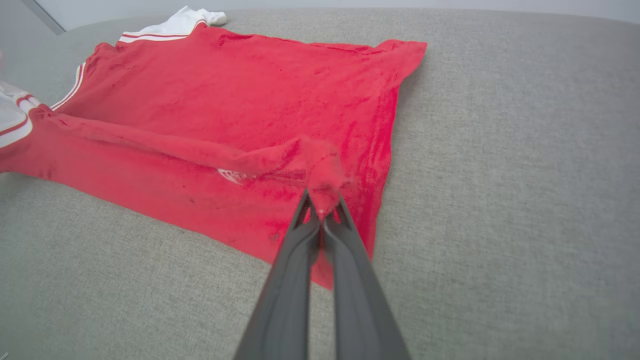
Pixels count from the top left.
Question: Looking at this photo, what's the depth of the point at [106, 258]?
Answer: 0.200 metres.

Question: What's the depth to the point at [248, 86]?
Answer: 0.258 metres.

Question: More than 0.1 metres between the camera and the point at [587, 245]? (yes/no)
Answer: Yes.

